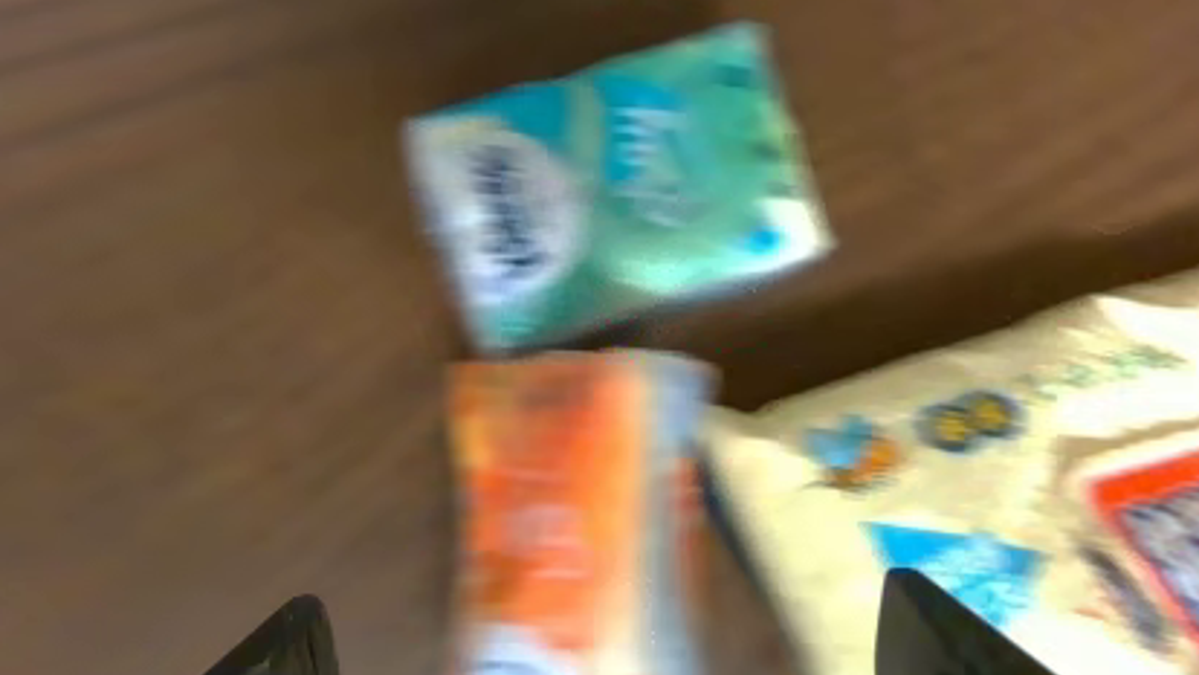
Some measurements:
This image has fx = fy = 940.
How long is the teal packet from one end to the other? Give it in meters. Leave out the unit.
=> 0.076
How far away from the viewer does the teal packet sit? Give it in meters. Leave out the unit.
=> 0.186
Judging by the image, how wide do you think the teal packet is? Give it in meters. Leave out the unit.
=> 0.050
